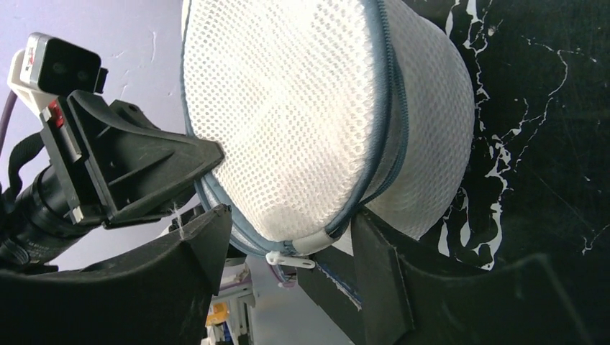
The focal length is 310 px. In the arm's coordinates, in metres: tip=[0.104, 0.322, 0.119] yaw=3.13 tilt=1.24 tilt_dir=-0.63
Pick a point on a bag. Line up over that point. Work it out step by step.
Bag: at (326, 88)
Where the gripper would land: (448, 184)
Gap right in the picture ≈ 0.009 m, after correcting for the viewing angle (in raw pixels, the point is left of the landing spot)
Gap up in the picture ≈ 0.057 m
Picture right, in the arm's axes = (cos(yaw), sin(yaw)) = (cos(3.13), sin(3.13)) = (-1.000, 0.012)
Picture up, in the arm's axes = (-sin(yaw), cos(yaw)) = (-0.012, -1.000)
Move = gap right × picture right + gap up × picture up = 0.009 × (-1.000, 0.012) + 0.057 × (-0.012, -1.000) = (-0.010, -0.057) m
New position = tip + move = (0.104, 0.322) + (-0.010, -0.057) = (0.094, 0.265) m
Distance to move = √((-0.010)² + (-0.057)²) = 0.058 m
Lined up before the move (within 0.02 m)? 0.058 ≥ 0.02, so no
